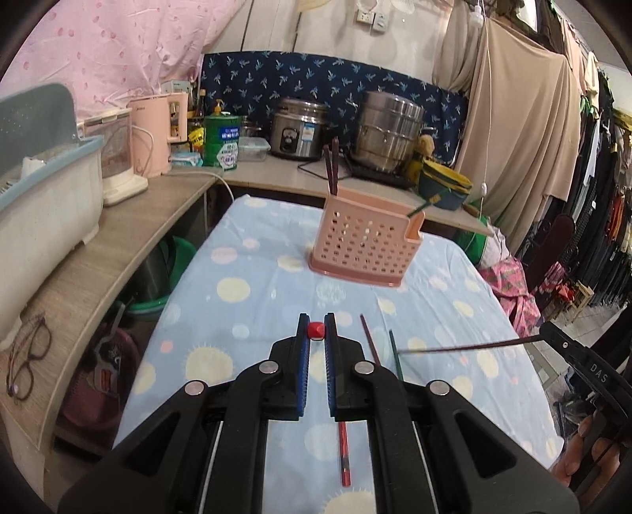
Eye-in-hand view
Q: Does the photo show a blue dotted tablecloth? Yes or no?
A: Yes
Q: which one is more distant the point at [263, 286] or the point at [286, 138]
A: point at [286, 138]
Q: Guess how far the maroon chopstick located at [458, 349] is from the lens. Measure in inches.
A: 13.6
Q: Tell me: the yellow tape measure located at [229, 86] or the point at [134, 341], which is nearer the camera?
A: Can't see any yellow tape measure
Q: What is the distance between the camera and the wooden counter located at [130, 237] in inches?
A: 13.4
